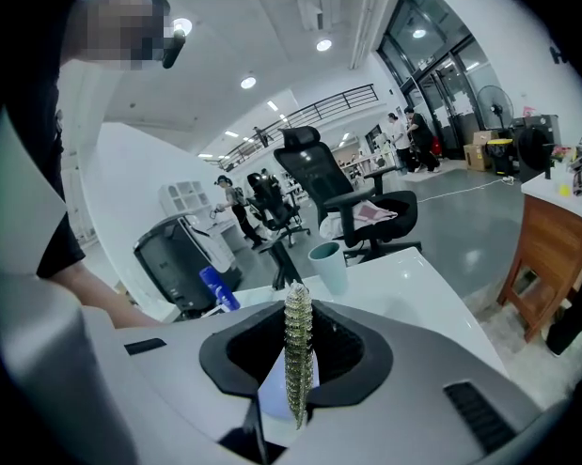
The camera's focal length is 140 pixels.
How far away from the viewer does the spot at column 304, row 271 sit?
That's 140.7 centimeters.

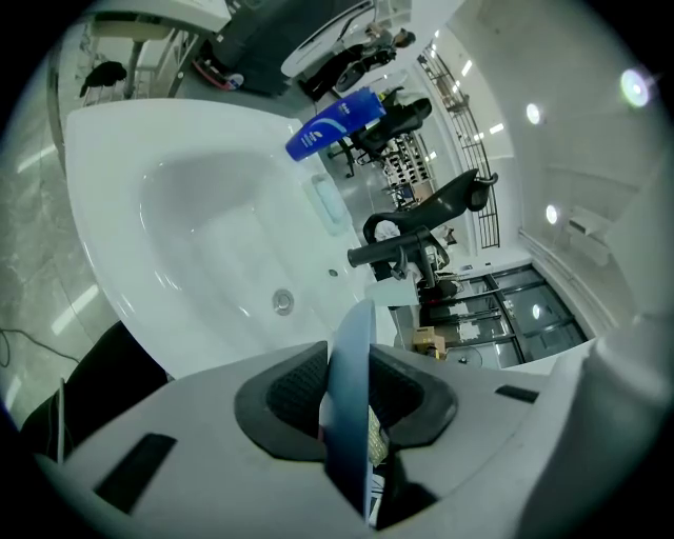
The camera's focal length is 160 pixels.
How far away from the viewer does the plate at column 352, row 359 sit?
That's 9.7 centimeters.

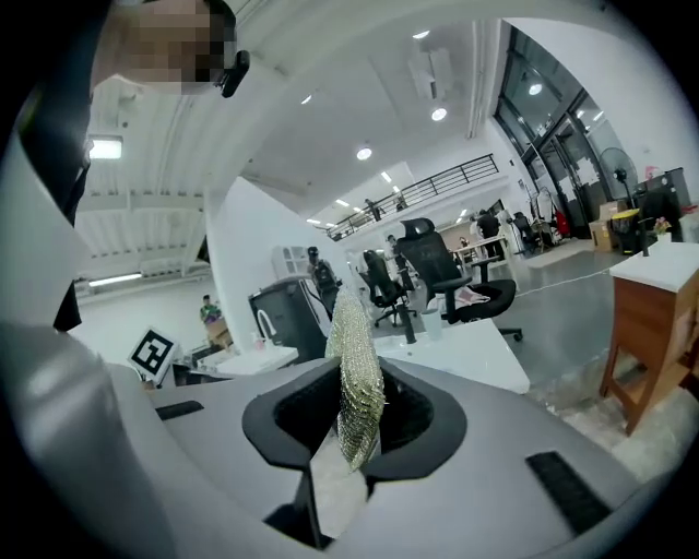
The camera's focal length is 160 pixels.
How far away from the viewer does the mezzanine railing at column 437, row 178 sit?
That's 461.5 centimeters.

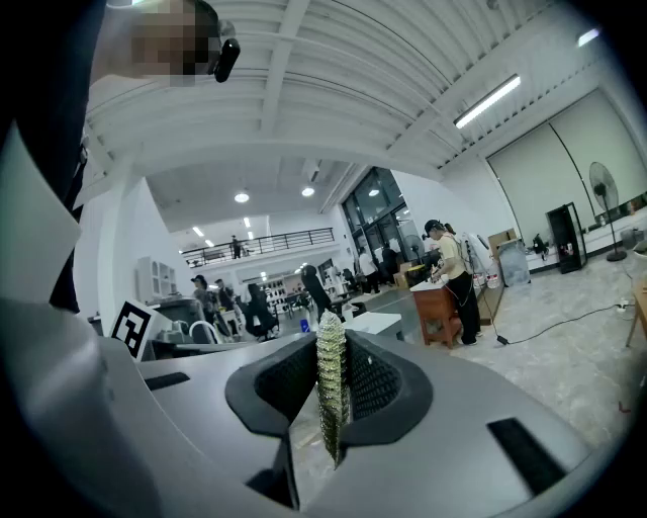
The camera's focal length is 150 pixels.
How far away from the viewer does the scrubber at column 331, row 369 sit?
That's 7.9 centimeters.

